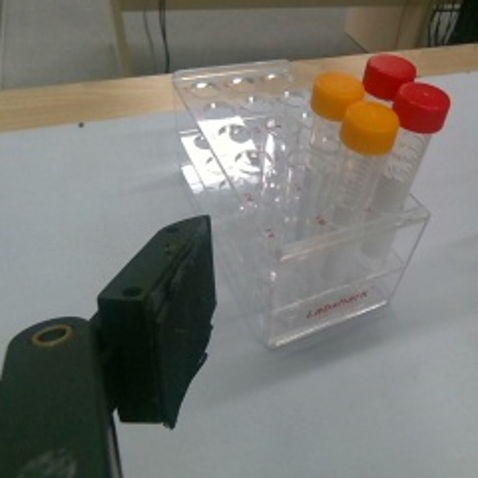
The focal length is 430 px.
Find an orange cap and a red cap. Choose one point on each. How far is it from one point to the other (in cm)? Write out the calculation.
Orange cap: at (369, 122), depth: about 15.5 cm
Red cap: at (423, 102), depth: about 15.9 cm
Gap in the image plane: about 2.2 cm
Depth gap = 15.9 - 15.5 = 0.4 cm
Distance = sqrt(gap in the image plane^2 + depth gap^2) = sqrt(2.2^2 + 0.4^2) = 2.2 cm
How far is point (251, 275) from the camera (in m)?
0.209
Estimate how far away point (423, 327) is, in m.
0.242
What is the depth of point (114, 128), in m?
0.334
